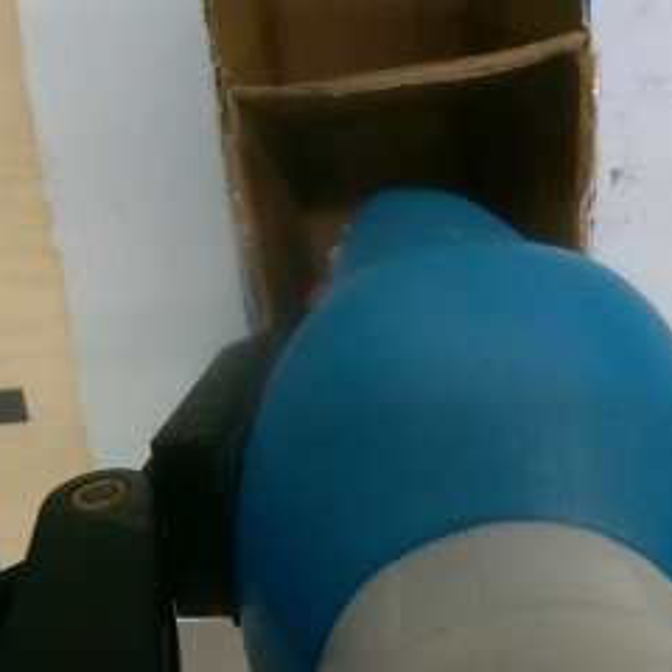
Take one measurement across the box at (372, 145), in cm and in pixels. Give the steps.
Real span ≈ 10.1 cm
Endpoints: (229, 165), (592, 117)
Span in the image = √((592 − 229)² + (165 − 117)²) = 366 px
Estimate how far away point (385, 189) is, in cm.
32.8
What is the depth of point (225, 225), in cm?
34.3
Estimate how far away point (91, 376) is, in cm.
36.3
